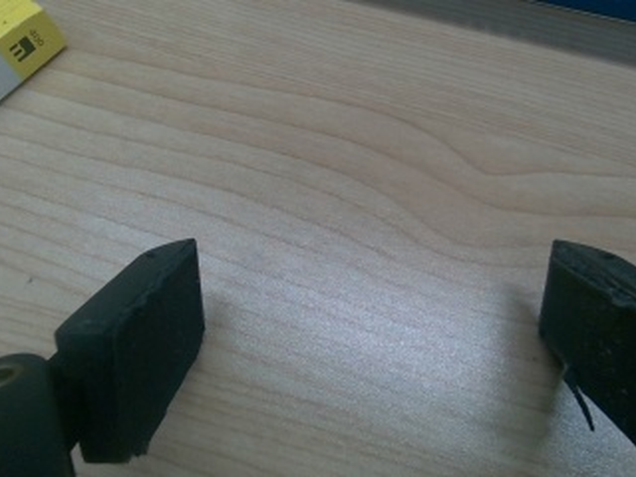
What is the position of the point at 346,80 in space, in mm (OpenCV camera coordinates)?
(9, -51, 138)

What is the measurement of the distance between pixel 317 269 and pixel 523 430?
58mm

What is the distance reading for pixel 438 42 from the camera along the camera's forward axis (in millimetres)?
145

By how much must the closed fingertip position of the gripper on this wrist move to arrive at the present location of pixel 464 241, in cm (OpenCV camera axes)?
(2.5, -0.6, -0.2)

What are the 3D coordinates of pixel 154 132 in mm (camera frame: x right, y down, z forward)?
(-49, -32, 131)

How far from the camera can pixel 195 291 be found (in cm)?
8.5

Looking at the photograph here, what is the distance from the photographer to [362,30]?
0.15 metres

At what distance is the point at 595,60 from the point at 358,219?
0.10 m

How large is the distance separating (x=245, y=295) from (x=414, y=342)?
4.2 cm

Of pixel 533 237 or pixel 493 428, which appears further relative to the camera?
pixel 533 237

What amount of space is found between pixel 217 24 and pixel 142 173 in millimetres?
66

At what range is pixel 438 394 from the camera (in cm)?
9.3

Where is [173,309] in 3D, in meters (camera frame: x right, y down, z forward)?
(-0.025, 0.012, 0.075)

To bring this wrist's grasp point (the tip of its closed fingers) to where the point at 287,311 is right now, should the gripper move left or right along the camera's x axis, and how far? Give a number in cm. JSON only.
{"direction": "left", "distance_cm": 2.0}

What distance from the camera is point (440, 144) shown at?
12.5 centimetres

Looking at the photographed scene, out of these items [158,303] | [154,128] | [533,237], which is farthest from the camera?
[154,128]

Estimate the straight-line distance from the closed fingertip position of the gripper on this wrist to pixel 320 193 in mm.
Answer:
23

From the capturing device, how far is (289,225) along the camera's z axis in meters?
0.11

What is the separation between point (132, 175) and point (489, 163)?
4.00 inches

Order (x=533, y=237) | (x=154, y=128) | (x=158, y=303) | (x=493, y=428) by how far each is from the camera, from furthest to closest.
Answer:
(x=154, y=128), (x=533, y=237), (x=493, y=428), (x=158, y=303)

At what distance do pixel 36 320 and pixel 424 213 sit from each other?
0.326 ft

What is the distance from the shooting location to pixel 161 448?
91 millimetres

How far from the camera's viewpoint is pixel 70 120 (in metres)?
0.14

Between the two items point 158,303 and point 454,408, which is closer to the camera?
point 158,303

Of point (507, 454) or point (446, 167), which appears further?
point (446, 167)

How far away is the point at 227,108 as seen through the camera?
0.441ft

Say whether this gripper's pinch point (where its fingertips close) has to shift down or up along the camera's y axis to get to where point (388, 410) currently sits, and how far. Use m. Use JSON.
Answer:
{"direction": "down", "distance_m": 0.031}
